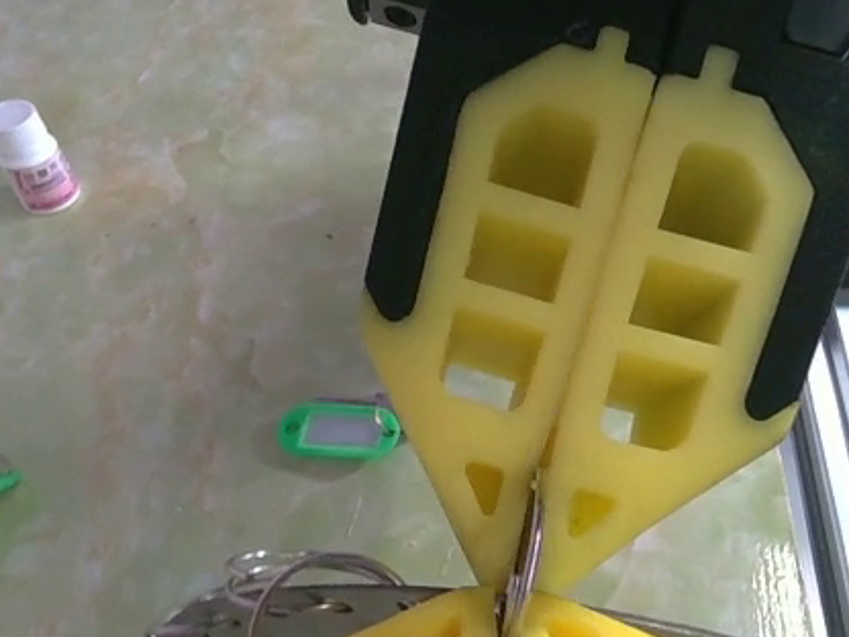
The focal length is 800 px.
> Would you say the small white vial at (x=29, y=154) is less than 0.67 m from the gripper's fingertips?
Yes
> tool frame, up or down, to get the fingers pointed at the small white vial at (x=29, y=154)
Down
